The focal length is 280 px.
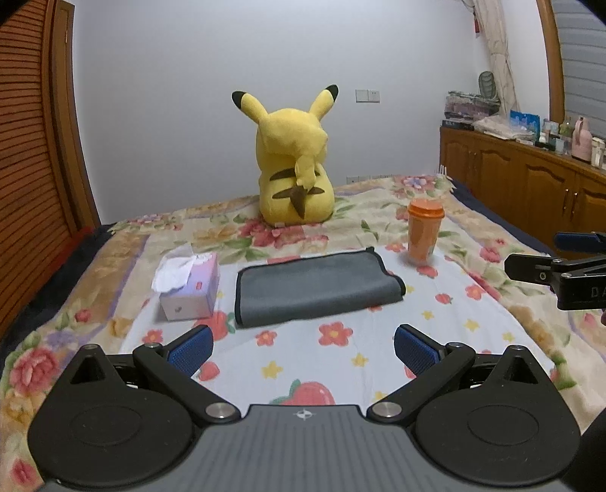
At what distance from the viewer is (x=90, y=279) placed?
0.58 meters

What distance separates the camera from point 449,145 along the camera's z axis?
174.4 cm

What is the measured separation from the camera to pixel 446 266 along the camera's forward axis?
0.59 meters

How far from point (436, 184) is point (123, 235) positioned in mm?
1252

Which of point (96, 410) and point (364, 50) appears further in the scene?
point (364, 50)

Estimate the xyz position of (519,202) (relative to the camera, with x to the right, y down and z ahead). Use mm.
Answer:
(1185, -336, 1212)

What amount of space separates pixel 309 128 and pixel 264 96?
3.493 feet

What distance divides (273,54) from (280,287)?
159.7 centimetres

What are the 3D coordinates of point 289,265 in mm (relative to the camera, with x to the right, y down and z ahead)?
(-38, 7, 610)

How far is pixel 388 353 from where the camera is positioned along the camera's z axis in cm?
39.1

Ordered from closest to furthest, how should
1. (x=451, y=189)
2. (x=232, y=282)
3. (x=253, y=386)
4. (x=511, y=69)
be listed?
(x=253, y=386)
(x=232, y=282)
(x=451, y=189)
(x=511, y=69)

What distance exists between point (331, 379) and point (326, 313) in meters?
0.14

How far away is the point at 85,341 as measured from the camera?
40.9 centimetres

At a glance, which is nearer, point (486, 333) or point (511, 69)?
point (486, 333)

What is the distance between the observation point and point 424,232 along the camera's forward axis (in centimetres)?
55.0

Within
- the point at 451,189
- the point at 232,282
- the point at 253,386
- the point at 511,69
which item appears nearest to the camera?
the point at 253,386

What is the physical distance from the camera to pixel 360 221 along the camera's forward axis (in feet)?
2.78

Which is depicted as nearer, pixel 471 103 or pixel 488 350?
pixel 488 350

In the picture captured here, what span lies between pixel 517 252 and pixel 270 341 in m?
0.71

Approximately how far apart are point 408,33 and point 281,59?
36.89 inches

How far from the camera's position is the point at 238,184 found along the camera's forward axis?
1.77m

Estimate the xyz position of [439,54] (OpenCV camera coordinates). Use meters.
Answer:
(0.983, -1.534, 1.477)

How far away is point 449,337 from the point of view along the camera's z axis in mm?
401
